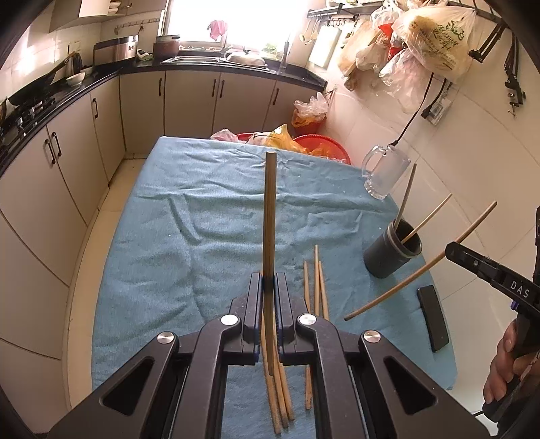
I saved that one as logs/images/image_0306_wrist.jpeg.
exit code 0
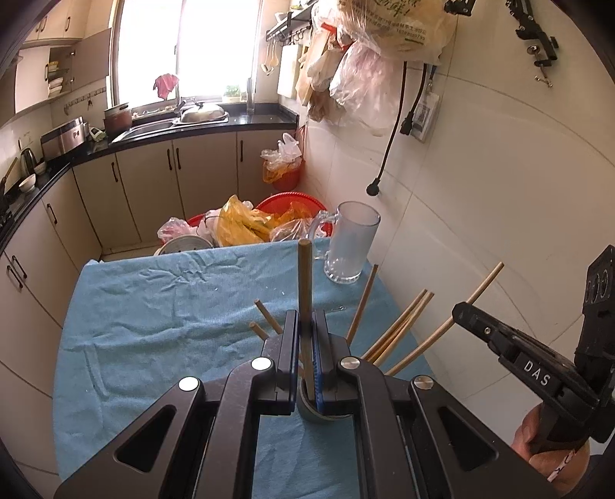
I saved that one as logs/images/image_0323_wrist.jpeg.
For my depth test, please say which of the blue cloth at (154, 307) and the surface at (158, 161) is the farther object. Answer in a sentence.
The surface at (158, 161) lies farther out.
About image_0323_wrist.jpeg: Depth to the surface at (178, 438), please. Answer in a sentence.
The camera is 4.2 centimeters from the surface at (178, 438).
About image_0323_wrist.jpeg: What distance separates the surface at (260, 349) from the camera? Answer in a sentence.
Its depth is about 35.1 centimeters.
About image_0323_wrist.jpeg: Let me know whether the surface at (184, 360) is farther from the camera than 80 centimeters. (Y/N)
N
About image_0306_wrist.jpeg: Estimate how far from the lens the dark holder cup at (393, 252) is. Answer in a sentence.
I'd estimate 31.1 centimeters.
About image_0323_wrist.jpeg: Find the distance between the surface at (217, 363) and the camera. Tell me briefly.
32.1 centimeters, roughly.
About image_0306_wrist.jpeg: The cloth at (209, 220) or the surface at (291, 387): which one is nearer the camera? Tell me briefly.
The surface at (291, 387), I think.
